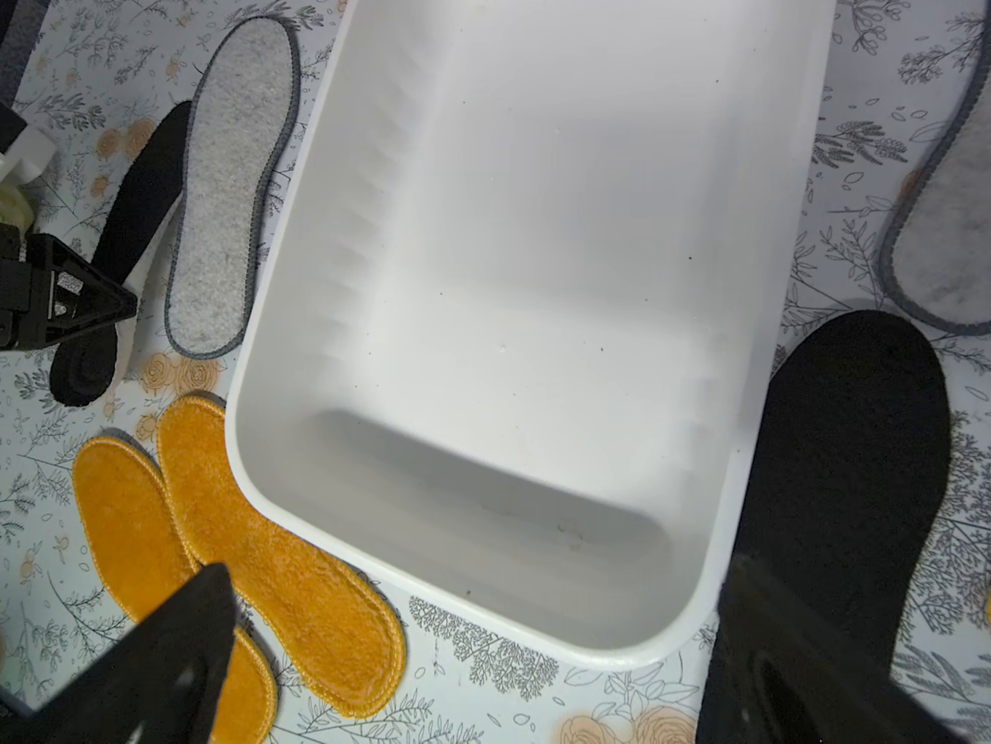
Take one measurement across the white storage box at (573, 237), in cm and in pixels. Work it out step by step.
Actual span ≈ 24.7 cm
Opposite edges: (294, 177), (784, 283)
Span in pixels = sqrt((784 - 294)^2 + (283 - 177)^2) = 501 px
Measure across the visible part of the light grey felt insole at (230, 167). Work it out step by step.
Actual span ≈ 27.1 cm
Opposite edges: (187, 355), (265, 17)
Span in pixels = sqrt((265 - 187)^2 + (355 - 17)^2) = 347 px
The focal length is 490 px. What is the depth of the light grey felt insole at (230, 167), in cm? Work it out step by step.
Distance from the camera = focal length * actual span / span in pixels = 490 * 27.1 / 347 = 38.3 cm
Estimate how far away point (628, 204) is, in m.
0.285
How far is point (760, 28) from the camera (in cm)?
26.8
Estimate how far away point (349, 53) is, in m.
0.292
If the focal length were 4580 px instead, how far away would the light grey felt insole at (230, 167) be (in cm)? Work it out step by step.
Distance from the camera = focal length * actual span / span in pixels = 4580 * 27.1 / 347 = 357.7 cm
